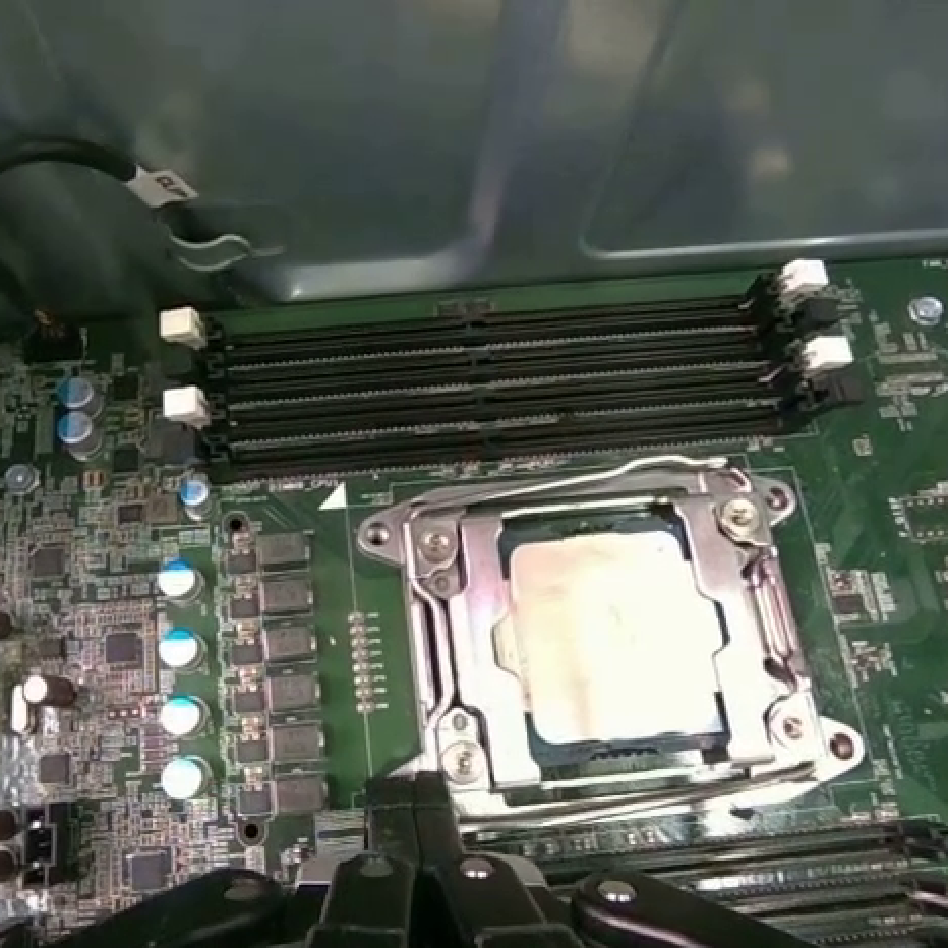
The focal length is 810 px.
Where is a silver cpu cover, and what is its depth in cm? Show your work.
Location: (611, 670)
Endpoints: (416, 673), (793, 619)
Apparent size = sqrt((793 - 416)^2 + (673 - 619)^2) = 381 px
Physical size ≈ 8.3 cm
Distance = focal length * physical size / apparent size = 810 * 8.3 / 381 = 17.6 cm
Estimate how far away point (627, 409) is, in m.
0.20
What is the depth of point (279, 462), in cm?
18.7
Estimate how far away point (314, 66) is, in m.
0.14
